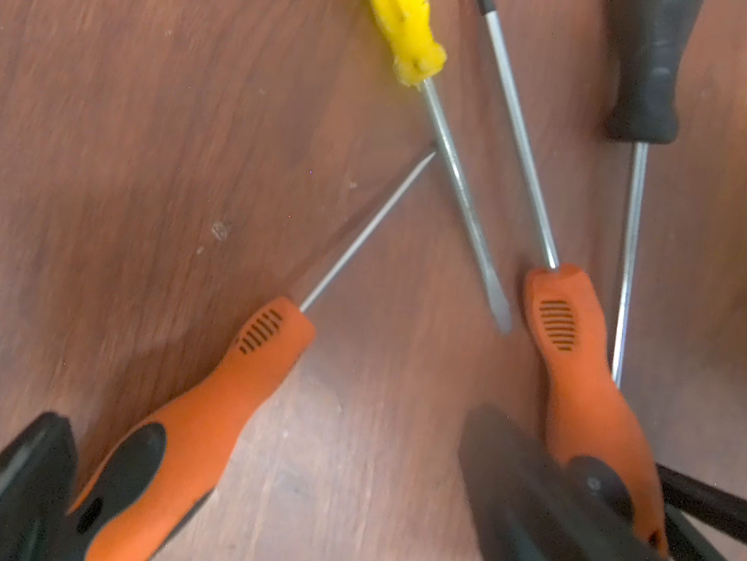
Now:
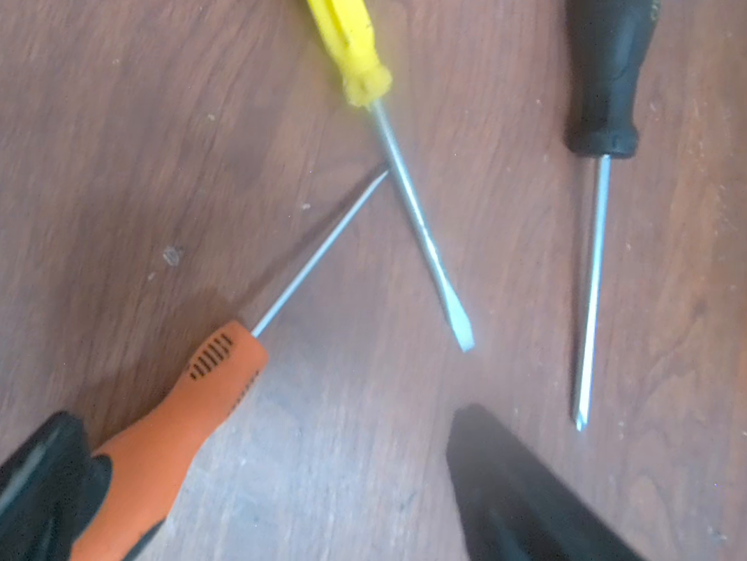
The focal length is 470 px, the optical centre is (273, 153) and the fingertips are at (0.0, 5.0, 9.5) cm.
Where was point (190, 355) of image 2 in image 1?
[238, 328]
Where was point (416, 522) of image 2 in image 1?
[450, 499]
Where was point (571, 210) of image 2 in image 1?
[610, 197]
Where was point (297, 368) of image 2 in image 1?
[339, 347]
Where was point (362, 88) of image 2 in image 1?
[415, 67]
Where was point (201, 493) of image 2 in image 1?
[244, 464]
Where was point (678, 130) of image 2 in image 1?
[727, 119]
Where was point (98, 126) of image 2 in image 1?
[150, 98]
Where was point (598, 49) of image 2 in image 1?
[633, 31]
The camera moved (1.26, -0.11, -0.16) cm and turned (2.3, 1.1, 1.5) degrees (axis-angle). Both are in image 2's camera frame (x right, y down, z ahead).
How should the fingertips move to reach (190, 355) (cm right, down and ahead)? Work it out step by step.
Match in image 1: (238, 328)
Lens distortion: small
Without the rotation = (238, 328) rotated by (-2.3, -1.1, -1.5) degrees = (233, 351)
Disparity in x = 233 - 190 = 43 px
Pixels from centre = 233 - 273 = -40 px
Depth = (focal length * move right - pixels from centre * move ahead) / disparity = (470 * 1.26 - (-40) * (-0.16)) / 43 = (592.2 - 6.4) / 43 = 585.8 / 43 = 13.6 cm
Right of the camera ≈ -2.4 cm
Down from the camera ≈ 5.4 cm
From the fingertips = (right, down, depth) - fingertips = (-2.4, 5.4, 13.6) - (0.0, 5.0, 9.5) = (-2.4, 0.4, 4.1) cm
Would closing now pinch that exact spot? no
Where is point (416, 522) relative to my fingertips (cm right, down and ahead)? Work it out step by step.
Match in image 1: (450, 499)
Lens distortion: small
Without the rotation = (450, 499) rotated by (-2.3, -1.1, -1.5) degrees = (454, 521)
Disparity in x = 454 - 416 = 38 px
Pixels from centre = 454 - 273 = 181 px
Depth = (focal length * move right - pixels from centre * move ahead) / disparity = (470 * 1.26 - 181 * (-0.16)) / 38 = (592.2 - (-28.96)) / 38 = 621.16 / 38 = 16.3 cm
Right of the camera ≈ 5.0 cm
Down from the camera ≈ 12.0 cm
From the fingertips = (right, down, depth) - fingertips = (5.0, 12.0, 16.3) - (0.0, 5.0, 9.5) = (5.0, 7.0, 6.8) cm
Would closing now pinch that exact spot? no
